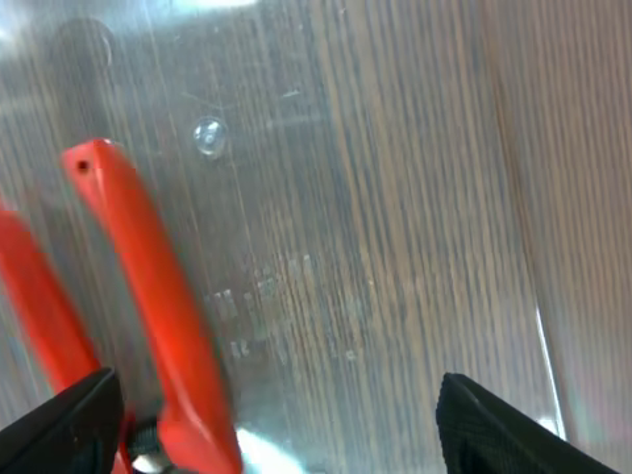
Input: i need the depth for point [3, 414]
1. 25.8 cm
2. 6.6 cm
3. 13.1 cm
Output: 3
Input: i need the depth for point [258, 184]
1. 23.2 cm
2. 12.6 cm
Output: 2
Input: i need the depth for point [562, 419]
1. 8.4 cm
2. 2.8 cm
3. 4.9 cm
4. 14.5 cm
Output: 4
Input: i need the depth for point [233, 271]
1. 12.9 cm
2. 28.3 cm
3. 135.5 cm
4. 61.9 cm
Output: 1
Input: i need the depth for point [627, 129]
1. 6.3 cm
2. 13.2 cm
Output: 2
